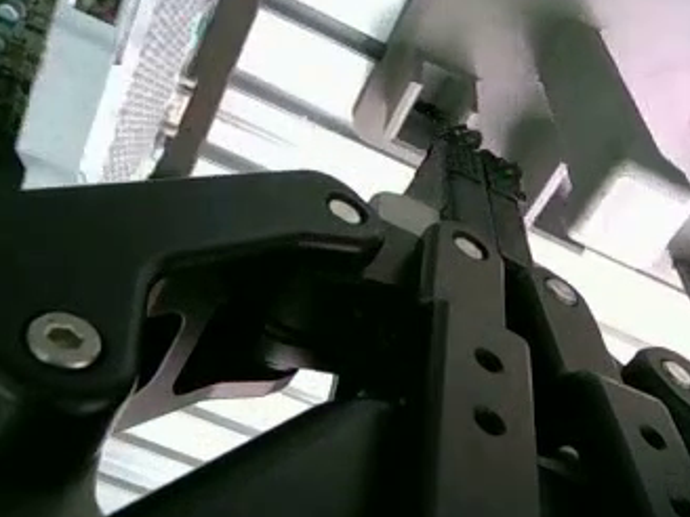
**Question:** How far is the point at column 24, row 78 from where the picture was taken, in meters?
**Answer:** Approximately 0.361 meters.

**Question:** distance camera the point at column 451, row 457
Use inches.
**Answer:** Estimated at 3.0 inches.

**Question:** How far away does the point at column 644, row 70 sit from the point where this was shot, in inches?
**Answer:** 13.7 inches or so.

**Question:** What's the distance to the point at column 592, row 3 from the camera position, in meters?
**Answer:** Looks like 0.335 meters.

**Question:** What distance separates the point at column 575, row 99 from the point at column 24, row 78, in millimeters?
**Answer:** It comes to 229 millimeters.

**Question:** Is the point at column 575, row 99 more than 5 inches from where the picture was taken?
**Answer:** Yes.

